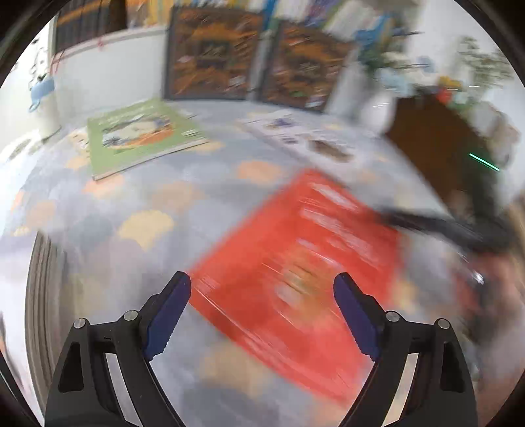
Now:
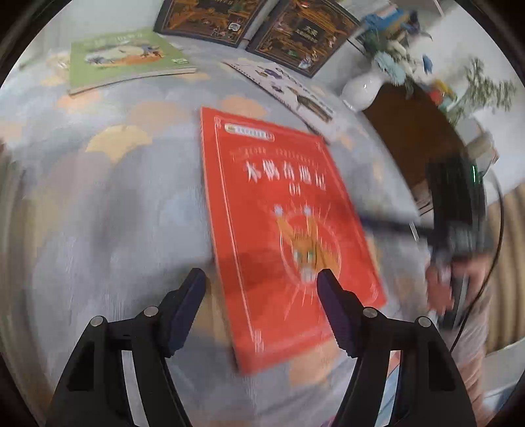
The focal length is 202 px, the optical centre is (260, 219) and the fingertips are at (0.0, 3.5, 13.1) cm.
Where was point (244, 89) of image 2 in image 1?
[255, 150]
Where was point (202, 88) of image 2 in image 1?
[215, 160]
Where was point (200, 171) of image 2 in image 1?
[220, 250]
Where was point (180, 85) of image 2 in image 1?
[194, 160]
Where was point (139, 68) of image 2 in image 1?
[154, 148]
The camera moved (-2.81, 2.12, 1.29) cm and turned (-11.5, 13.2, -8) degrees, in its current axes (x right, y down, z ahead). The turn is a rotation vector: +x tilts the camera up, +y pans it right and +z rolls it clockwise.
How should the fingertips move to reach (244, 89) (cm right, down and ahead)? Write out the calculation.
In image 1: (255, 150)
Lens distortion: too large to triangulate
Depth by eye ≈ 23.8 cm
Right of the camera ≈ -2.2 cm
Down from the camera ≈ -18.1 cm
From the fingertips = (right, down, depth) - fingertips = (-2.2, -18.1, 23.8) - (0.0, 3.5, 13.1) = (-2.2, -21.6, 10.7) cm
Between the fingers? no
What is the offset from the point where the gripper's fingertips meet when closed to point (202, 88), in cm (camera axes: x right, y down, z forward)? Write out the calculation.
In image 1: (215, 160)
Lens distortion: too large to triangulate
Depth by eye ≈ 19.5 cm
Right of the camera ≈ -6.9 cm
Down from the camera ≈ -15.4 cm
From the fingertips = (right, down, depth) - fingertips = (-6.9, -15.4, 19.5) - (0.0, 3.5, 13.1) = (-6.9, -18.9, 6.4) cm
Between the fingers? no
